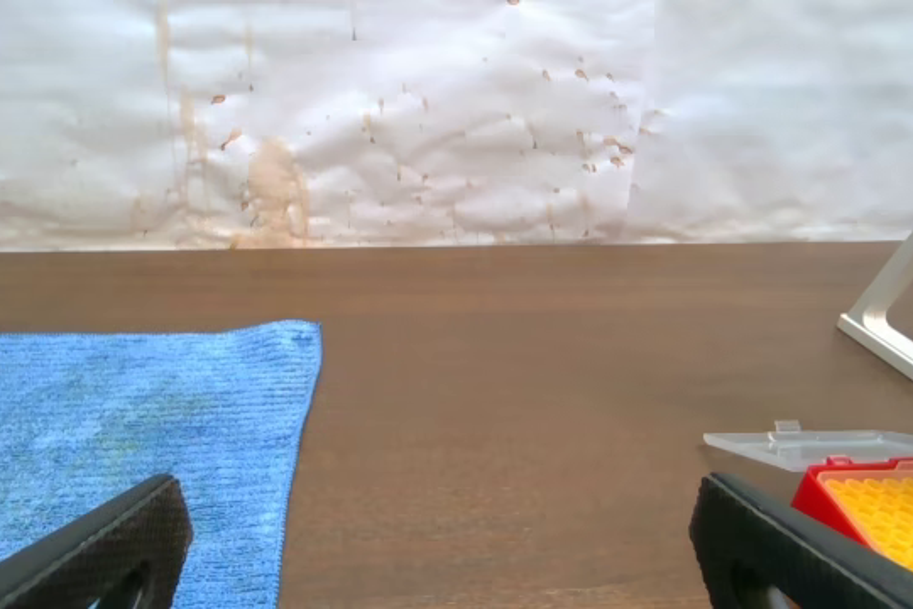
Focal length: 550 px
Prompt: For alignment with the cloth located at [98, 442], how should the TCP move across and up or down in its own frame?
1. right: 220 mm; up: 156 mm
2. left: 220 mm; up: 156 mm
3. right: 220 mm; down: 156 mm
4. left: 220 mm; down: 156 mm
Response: 4

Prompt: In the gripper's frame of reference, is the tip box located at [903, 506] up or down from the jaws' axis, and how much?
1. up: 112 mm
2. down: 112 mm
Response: 2

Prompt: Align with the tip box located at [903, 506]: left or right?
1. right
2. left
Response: 1

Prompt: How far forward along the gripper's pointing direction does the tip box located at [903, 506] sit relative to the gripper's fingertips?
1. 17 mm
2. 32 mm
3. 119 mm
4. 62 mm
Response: 3

